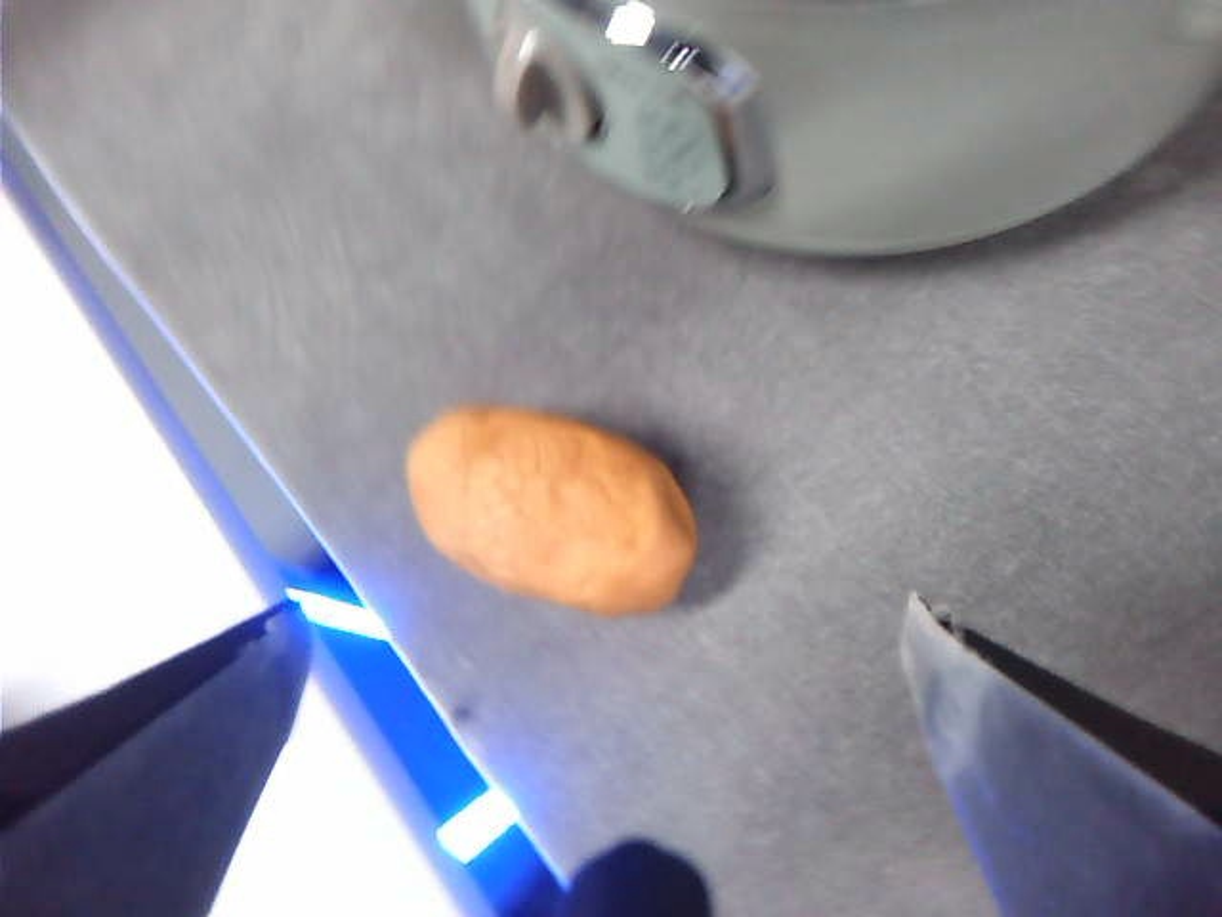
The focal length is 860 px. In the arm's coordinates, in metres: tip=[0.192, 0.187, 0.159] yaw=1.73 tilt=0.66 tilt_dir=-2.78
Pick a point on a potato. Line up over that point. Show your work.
Potato: pixel (545, 505)
Going straight down, the gripper lands at: (692, 661)
Offset right in the picture ≈ -0.037 m
Offset up in the picture ≈ 0.039 m
Picture right, in the arm's axes = (cos(yaw), sin(yaw)) = (cos(1.73), sin(1.73)) = (-0.159, 0.987)
Picture up, in the arm's axes = (-sin(yaw), cos(yaw)) = (-0.987, -0.159)
Move = offset right × picture right + offset up × picture up = -0.037 × (-0.159, 0.987) + 0.039 × (-0.987, -0.159) = (-0.033, -0.043) m
Target = tip + move = (0.192, 0.187) + (-0.033, -0.043) = (0.159, 0.144) m
Distance to move = √((-0.033)² + (-0.043)²) = 0.054 m
Lined up to begin with (within 0.02 m)? 0.054 ≥ 0.02, so no
